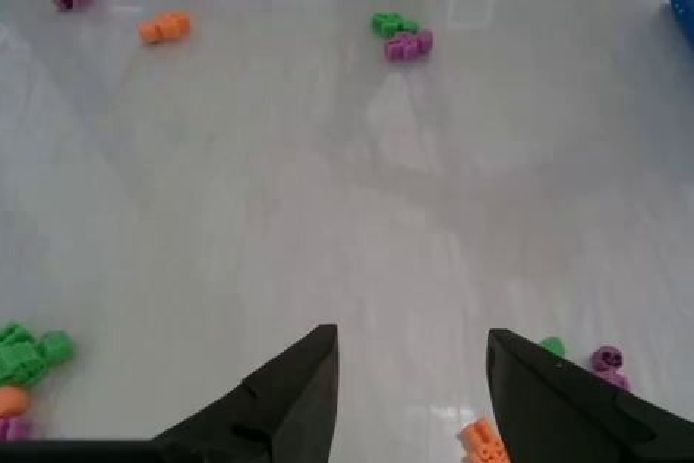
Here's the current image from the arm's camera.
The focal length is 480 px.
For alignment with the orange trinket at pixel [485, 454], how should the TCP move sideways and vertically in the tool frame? 4.1 cm right, then 9.4 cm down
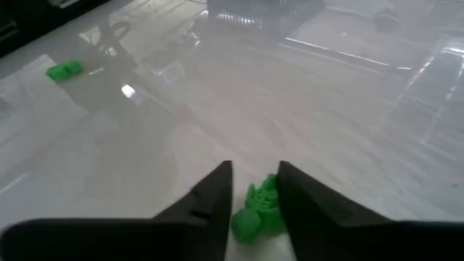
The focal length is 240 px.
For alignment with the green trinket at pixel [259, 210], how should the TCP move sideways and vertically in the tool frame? 0.1 cm right, then 1.5 cm down
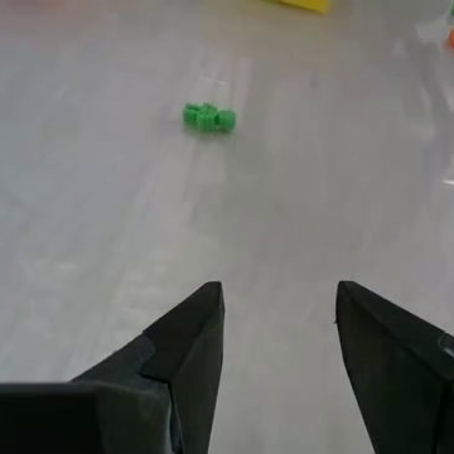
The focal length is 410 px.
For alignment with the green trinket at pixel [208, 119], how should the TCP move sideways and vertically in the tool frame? 3.2 cm left, then 3.3 cm up
